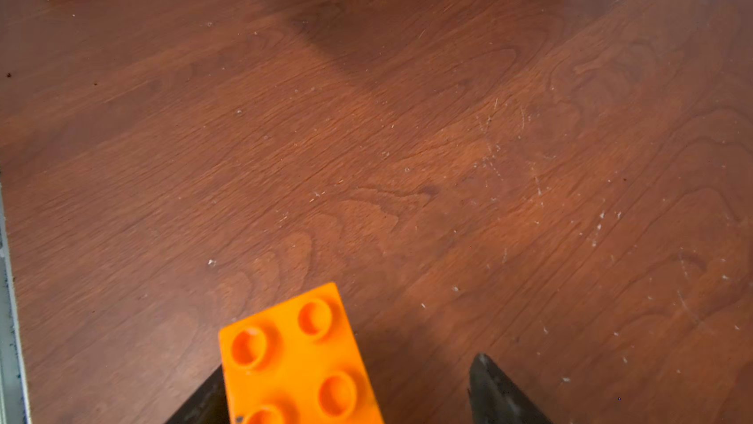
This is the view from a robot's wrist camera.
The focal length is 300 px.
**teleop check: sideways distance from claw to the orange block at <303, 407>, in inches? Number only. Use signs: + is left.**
+0.5

